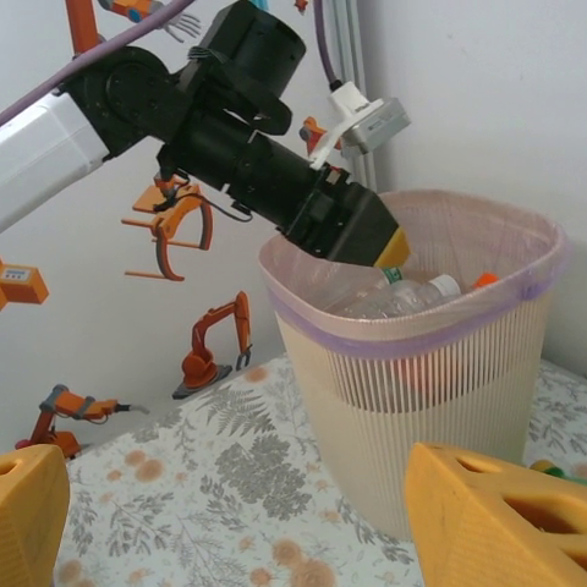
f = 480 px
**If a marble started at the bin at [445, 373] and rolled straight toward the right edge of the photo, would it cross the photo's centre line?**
no

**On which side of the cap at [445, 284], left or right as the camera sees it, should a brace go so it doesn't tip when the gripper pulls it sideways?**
left

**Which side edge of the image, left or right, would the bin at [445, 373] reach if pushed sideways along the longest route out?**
left

